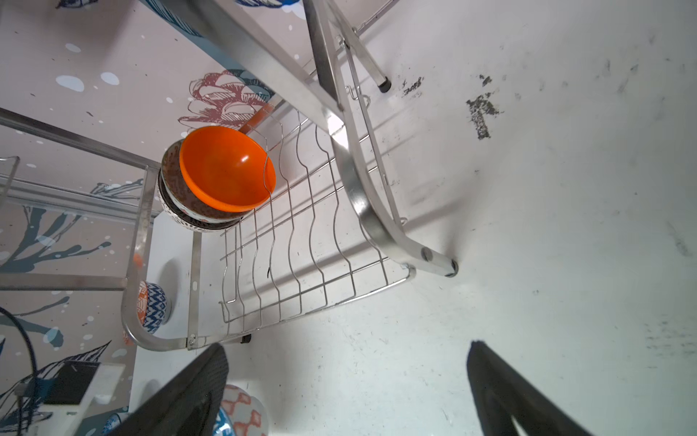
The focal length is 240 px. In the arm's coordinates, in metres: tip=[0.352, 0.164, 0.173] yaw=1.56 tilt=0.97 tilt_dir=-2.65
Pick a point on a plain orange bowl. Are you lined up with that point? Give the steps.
Plain orange bowl: pixel (223, 161)
Where the gripper would land if lowered straight down: (448, 327)
Error right in the image ≈ -0.237 m
Error up in the image ≈ 0.189 m
Image right, in the arm's axes = (cos(yaw), sin(yaw)) = (cos(1.56), sin(1.56)) = (0.011, 1.000)
Image up, in the arm's axes = (-sin(yaw), cos(yaw)) = (-1.000, 0.011)
Move = error right × image right + error up × image up = -0.237 × (0.011, 1.000) + 0.189 × (-1.000, 0.011) = (-0.192, -0.235) m
Goal = tip + move = (0.352, 0.164) + (-0.192, -0.235) = (0.160, -0.071) m
Length of the move = √((-0.192)² + (-0.235)²) = 0.303 m
Lined up (within 0.02 m)? 0.303 ≥ 0.02, so no
